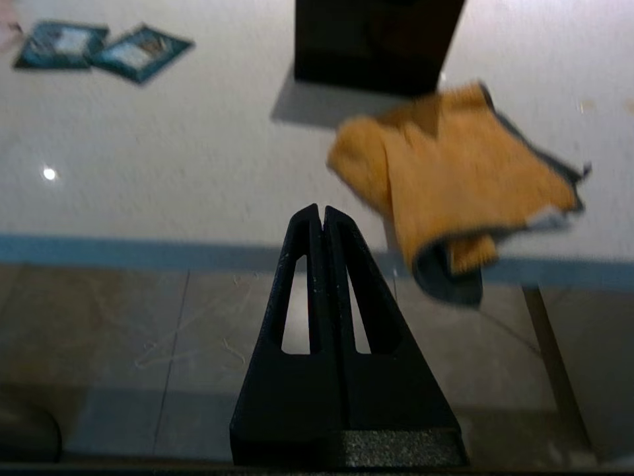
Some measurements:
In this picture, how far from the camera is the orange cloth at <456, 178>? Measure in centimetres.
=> I'd say 31.9 centimetres.
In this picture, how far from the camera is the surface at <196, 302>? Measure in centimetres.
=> I'd say 112.7 centimetres.
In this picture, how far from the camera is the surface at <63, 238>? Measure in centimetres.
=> I'd say 27.1 centimetres.
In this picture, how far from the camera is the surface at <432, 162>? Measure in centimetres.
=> I'd say 32.2 centimetres.
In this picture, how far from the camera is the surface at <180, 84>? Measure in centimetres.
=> I'd say 38.3 centimetres.
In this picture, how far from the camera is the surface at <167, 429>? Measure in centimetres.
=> I'd say 95.6 centimetres.
